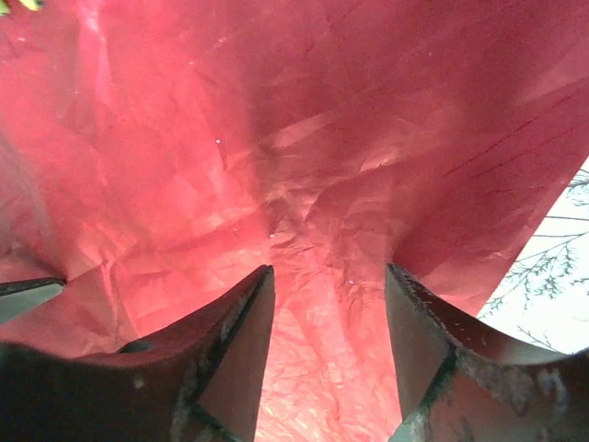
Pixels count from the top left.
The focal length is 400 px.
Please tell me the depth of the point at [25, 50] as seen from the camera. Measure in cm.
16.4 cm

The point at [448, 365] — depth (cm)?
6.9 cm

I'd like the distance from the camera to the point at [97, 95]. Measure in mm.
163 mm

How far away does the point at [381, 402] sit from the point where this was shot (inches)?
7.9 in

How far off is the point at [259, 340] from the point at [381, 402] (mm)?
115 mm

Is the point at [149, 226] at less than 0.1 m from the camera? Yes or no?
no

